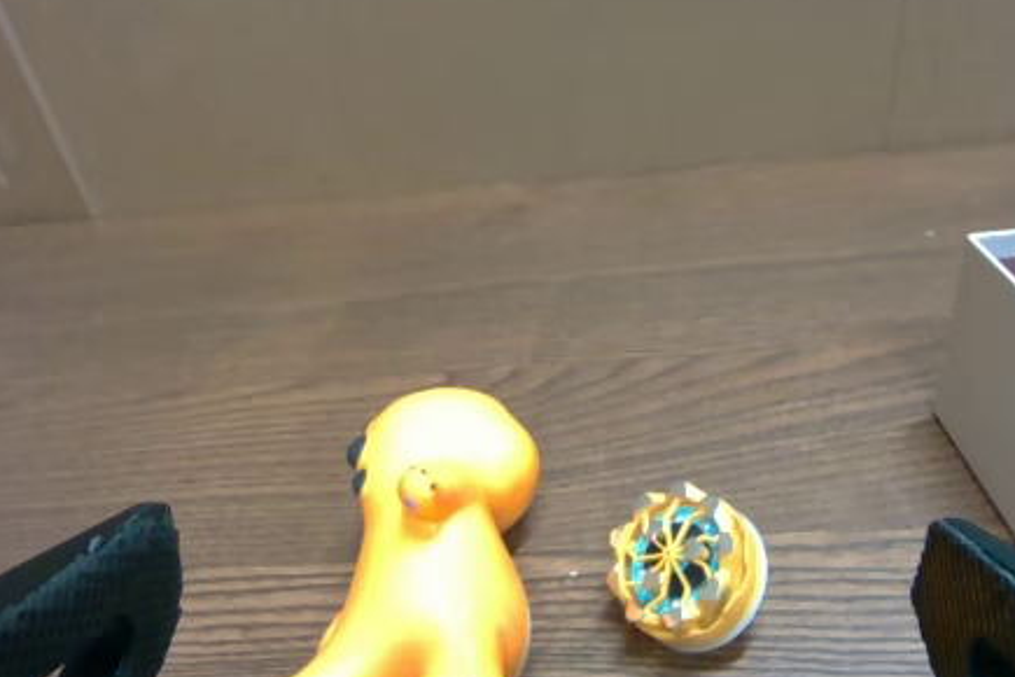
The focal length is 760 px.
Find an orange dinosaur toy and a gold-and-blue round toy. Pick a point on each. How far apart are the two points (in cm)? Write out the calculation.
Orange dinosaur toy: at (437, 542), depth ≈ 22.5 cm
Gold-and-blue round toy: at (689, 568), depth ≈ 24.7 cm
Difference in the image plane ≈ 8.1 cm
Depth difference = 24.7 - 22.5 = 2.2 cm
Distance = √(difference in the image plane² + depth difference²) = √(8.1² + 2.2²) = 8.4 cm
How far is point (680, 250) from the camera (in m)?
0.49
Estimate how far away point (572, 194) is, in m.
0.58
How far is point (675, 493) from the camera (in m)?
0.27
